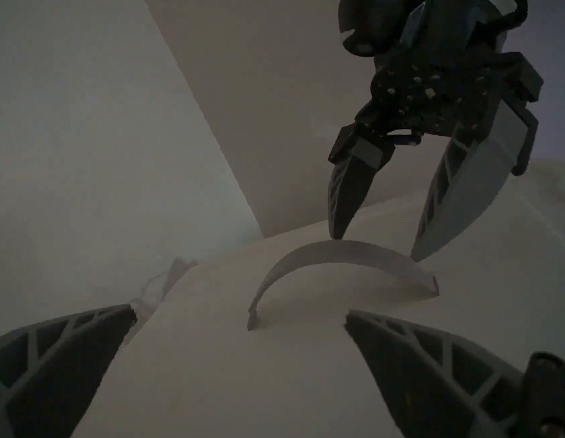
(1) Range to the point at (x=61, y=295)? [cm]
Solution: I'd say 37 centimetres.
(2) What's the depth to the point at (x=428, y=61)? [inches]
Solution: That's 7 inches.
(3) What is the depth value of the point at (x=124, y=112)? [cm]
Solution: Maybe 52 centimetres.
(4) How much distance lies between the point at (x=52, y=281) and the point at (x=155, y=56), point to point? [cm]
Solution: Around 49 centimetres, point to point.
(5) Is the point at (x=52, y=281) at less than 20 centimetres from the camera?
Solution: No
